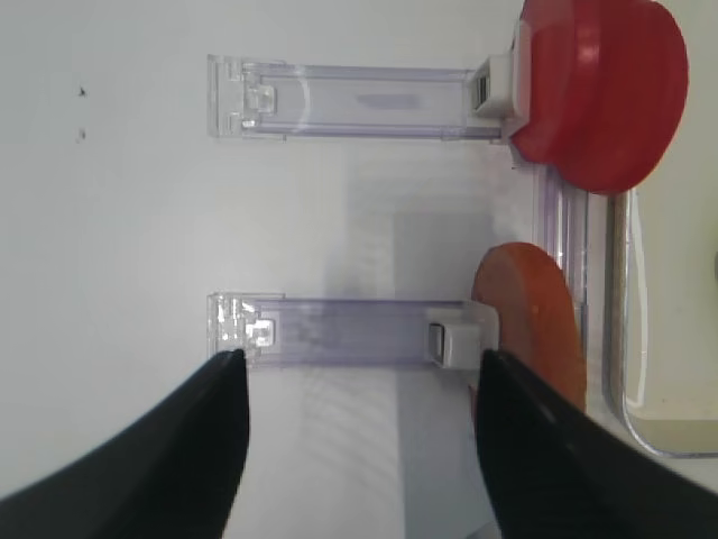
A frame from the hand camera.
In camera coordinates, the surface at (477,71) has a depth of 10.1 inches.
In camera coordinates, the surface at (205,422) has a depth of 3.5 inches.
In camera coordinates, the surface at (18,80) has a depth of 10.5 inches.
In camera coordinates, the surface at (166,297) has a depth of 10.7 inches.
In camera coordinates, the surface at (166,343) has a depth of 10.7 inches.
